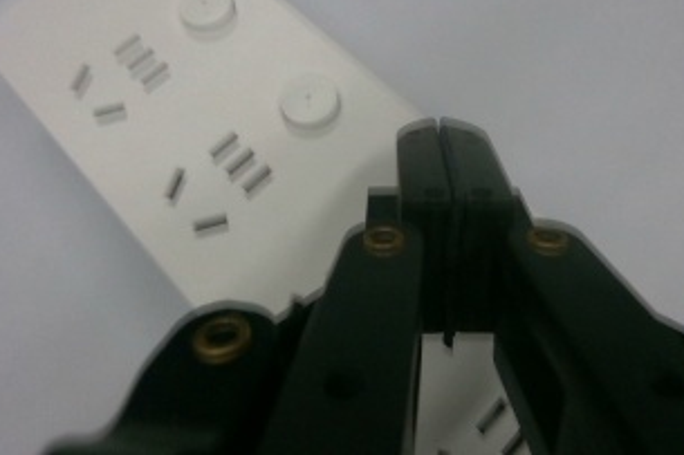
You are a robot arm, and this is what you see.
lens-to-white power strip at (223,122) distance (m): 0.120
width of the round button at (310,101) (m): 0.014
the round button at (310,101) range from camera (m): 0.120
